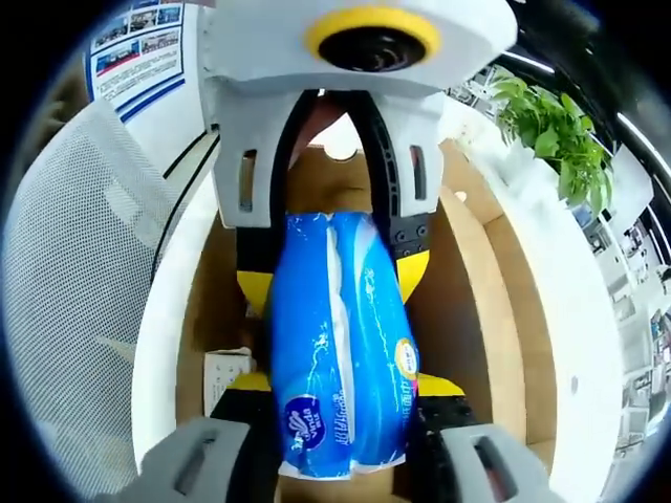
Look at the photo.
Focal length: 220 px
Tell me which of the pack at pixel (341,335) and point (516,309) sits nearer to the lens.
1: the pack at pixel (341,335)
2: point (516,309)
1
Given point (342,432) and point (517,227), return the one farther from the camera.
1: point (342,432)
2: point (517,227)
2
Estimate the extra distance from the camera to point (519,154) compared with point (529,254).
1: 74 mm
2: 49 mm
2
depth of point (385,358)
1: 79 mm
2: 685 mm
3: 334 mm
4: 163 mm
1
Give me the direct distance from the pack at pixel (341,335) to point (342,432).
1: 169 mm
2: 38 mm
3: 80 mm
2
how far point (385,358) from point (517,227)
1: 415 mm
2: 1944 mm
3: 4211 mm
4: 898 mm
1
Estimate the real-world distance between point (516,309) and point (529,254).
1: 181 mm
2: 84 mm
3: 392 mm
1
